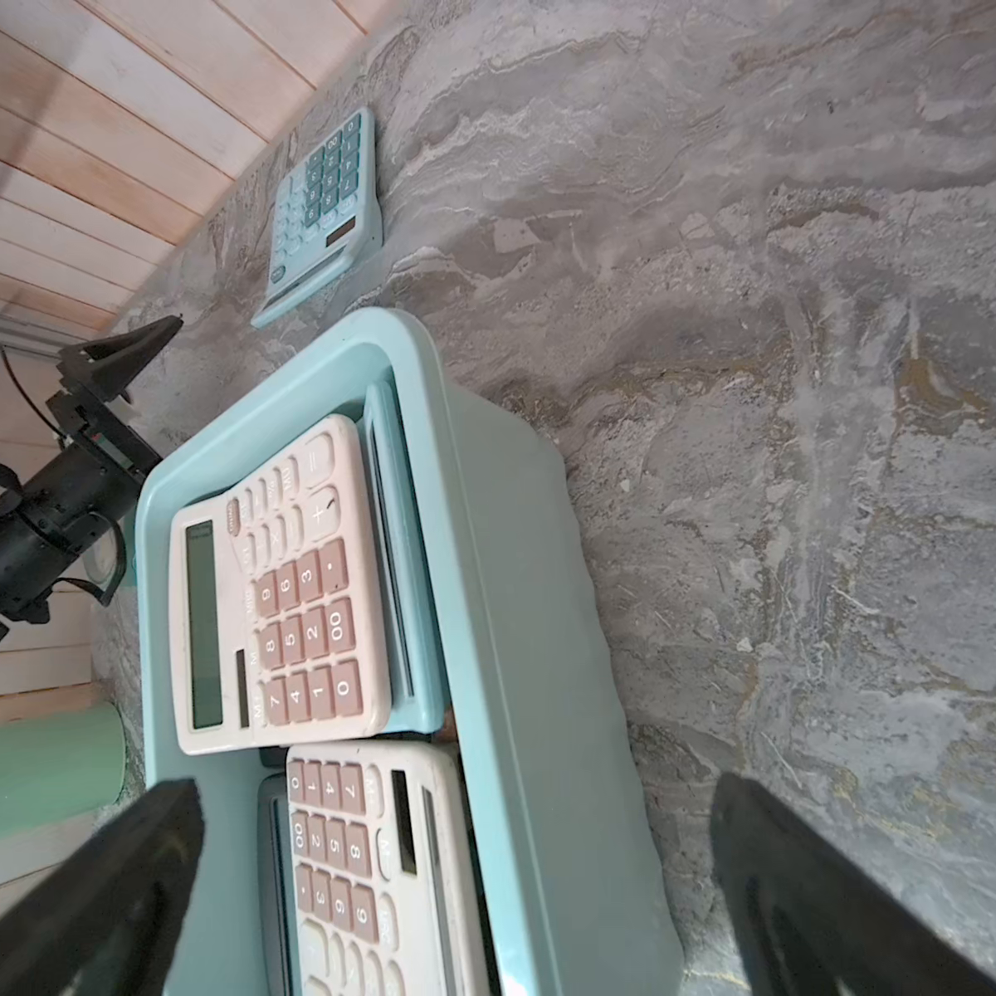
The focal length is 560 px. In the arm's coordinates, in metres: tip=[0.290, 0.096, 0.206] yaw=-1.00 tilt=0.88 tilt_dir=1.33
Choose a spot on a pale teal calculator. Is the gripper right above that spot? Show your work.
Pale teal calculator: pixel (323, 216)
Spot straight below the gripper: (747, 664)
Error right in the picture ≈ -0.277 m
Error up in the picture ≈ 0.290 m
Picture right, in the arm's axes = (cos(yaw), sin(yaw)) = (cos(-1.00), sin(-1.00)) = (0.540, -0.841)
Picture up, in the arm's axes = (-sin(yaw), cos(yaw)) = (0.841, 0.540)
Move = error right · picture right + error up · picture up = -0.277 · (0.540, -0.841) + 0.290 · (0.841, 0.540) = (0.094, 0.390) m
Target = tip + move = (0.290, 0.096) + (0.094, 0.390) = (0.384, 0.486) m
Length of the move = √(0.094² + 0.390²) = 0.401 m
Lined up (within 0.02 m)? 0.401 ≥ 0.02, so no
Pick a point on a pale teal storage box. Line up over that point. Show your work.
Pale teal storage box: pixel (523, 603)
Spot straight below the gripper: (747, 664)
Error right in the picture ≈ -0.050 m
Error up in the picture ≈ 0.026 m
Picture right, in the arm's axes = (cos(yaw), sin(yaw)) = (cos(-1.00), sin(-1.00)) = (0.540, -0.841)
Picture up, in the arm's axes = (-sin(yaw), cos(yaw)) = (0.841, 0.540)
Move = error right · picture right + error up · picture up = -0.050 · (0.540, -0.841) + 0.026 · (0.841, 0.540) = (-0.005, 0.056) m
Target = tip + move = (0.290, 0.096) + (-0.005, 0.056) = (0.285, 0.152) m
Length of the move = √((-0.005)² + 0.056²) = 0.056 m
Lined up before moving (within 0.02 m)? 0.056 ≥ 0.02, so no
